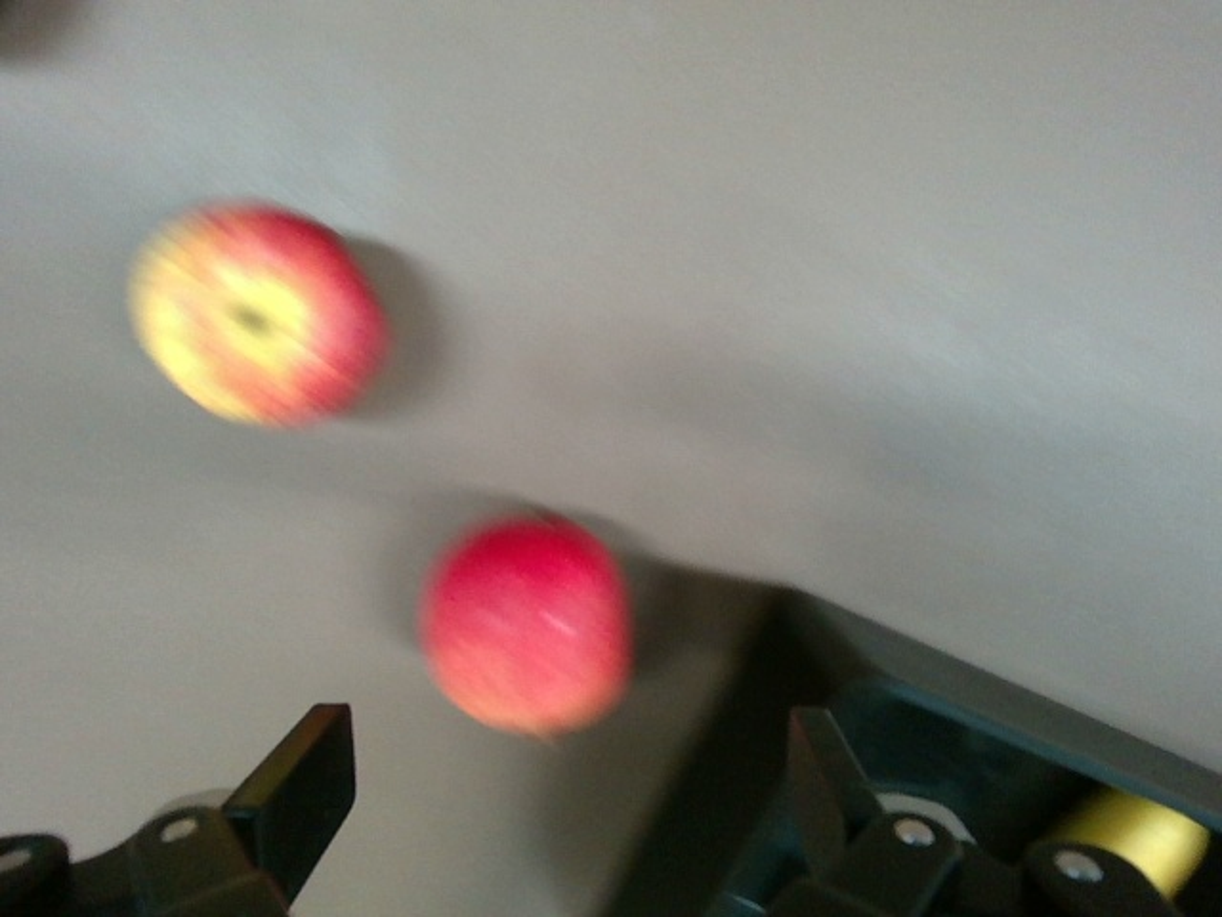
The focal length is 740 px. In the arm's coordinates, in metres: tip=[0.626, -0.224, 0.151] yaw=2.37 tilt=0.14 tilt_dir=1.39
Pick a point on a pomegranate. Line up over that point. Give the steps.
Pomegranate: at (526, 623)
Where the gripper would land: (565, 598)
Offset right in the picture ~ -0.014 m
Offset up in the picture ~ -0.006 m
Picture right, in the arm's axes = (cos(yaw), sin(yaw)) = (cos(2.37), sin(2.37)) = (-0.717, 0.697)
Picture up, in the arm's axes = (-sin(yaw), cos(yaw)) = (-0.697, -0.717)
Move = offset right * picture right + offset up * picture up = -0.014 * (-0.717, 0.697) + (-0.006) * (-0.697, -0.717) = (0.014, -0.005) m
Target = tip + move = (0.626, -0.224) + (0.014, -0.005) = (0.640, -0.229) m
Length of the move = sqrt(0.014**2 + (-0.005)**2) = 0.015 m
Lined up already (within 0.02 m)? 0.015 < 0.02, so yes
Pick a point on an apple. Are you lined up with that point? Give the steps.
Apple: at (258, 316)
Where the gripper would land: (565, 598)
Offset right in the picture ~ -0.091 m
Offset up in the picture ~ 0.095 m
Picture right, in the arm's axes = (cos(yaw), sin(yaw)) = (cos(2.37), sin(2.37)) = (-0.717, 0.697)
Picture up, in the arm's axes = (-sin(yaw), cos(yaw)) = (-0.697, -0.717)
Move = offset right * picture right + offset up * picture up = -0.091 * (-0.717, 0.697) + 0.095 * (-0.697, -0.717) = (-0.001, -0.132) m
Target = tip + move = (0.626, -0.224) + (-0.001, -0.132) = (0.625, -0.356) m
Length of the move = sqrt((-0.001)**2 + (-0.132)**2) = 0.132 m
Lined up (within 0.02 m)? 0.132 >= 0.02, so no
